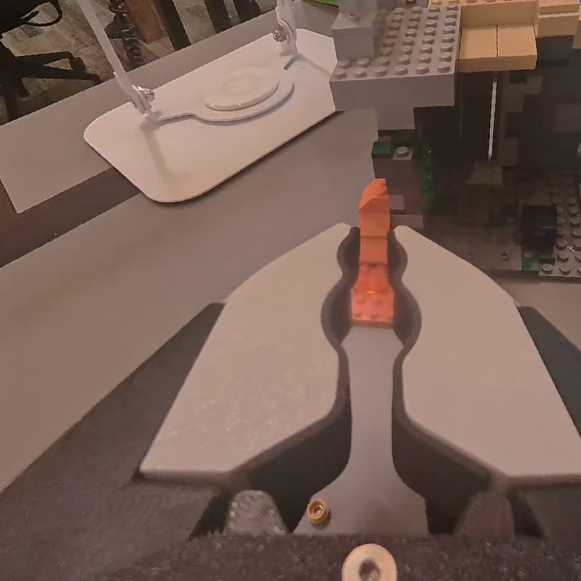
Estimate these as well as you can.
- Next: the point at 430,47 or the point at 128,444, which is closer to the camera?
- The point at 128,444.
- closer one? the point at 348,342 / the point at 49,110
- The point at 348,342.
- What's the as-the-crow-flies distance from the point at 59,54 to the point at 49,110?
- 2.165 m.
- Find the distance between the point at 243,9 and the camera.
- 1.477 m.
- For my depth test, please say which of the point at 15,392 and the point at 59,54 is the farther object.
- The point at 59,54.
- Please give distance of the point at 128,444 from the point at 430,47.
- 0.170 m.
